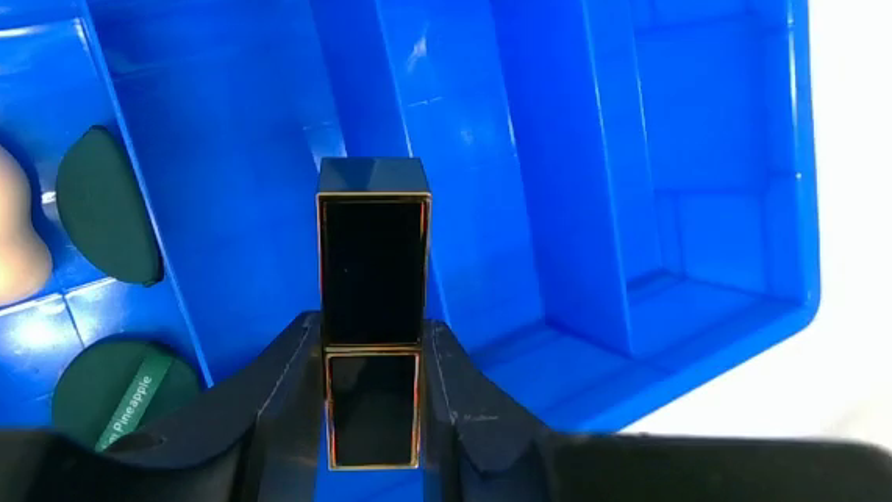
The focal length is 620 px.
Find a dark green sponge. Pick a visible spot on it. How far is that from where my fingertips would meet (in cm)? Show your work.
Where the fingertips would meet: pixel (370, 331), depth ≈ 14.9 cm
Dark green sponge: pixel (99, 197), depth ≈ 20.4 cm
Ahead = object depth − fingertip depth = 20.4 − 14.9 = 5.5 cm
Right of the fingertips ≈ -9.3 cm
Down from the fingertips ≈ -3.8 cm
Distance = √(ahead² + right² + down²) = √(5.5² + (-9.3)² + (-3.8)²) = 11.5 cm
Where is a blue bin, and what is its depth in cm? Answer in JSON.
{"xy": [585, 52], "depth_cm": 22.8}
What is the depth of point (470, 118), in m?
0.274
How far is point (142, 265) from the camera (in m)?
0.208
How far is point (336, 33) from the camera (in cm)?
22.3
